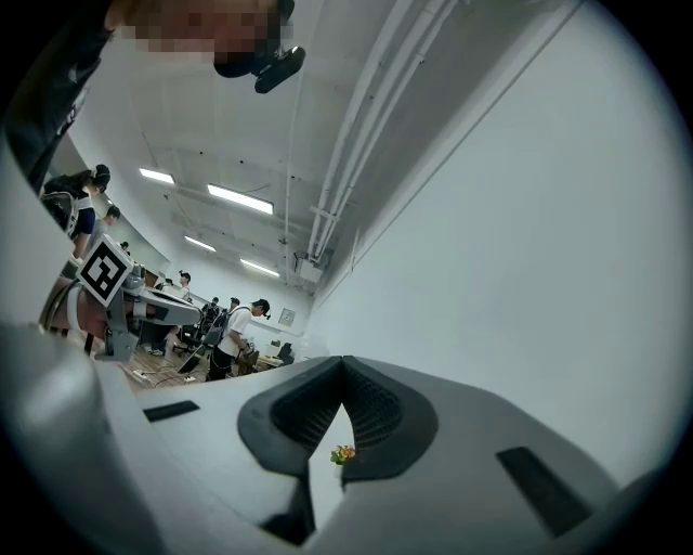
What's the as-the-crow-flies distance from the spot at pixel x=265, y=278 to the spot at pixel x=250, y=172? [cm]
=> 344 cm.
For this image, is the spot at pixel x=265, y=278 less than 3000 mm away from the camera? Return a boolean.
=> False
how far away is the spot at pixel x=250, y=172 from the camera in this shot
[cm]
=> 234 cm.
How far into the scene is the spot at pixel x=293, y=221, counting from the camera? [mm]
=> 3220 mm.
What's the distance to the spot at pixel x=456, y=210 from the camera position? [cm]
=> 50 cm.
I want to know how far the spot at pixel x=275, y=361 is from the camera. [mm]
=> 2855 mm.
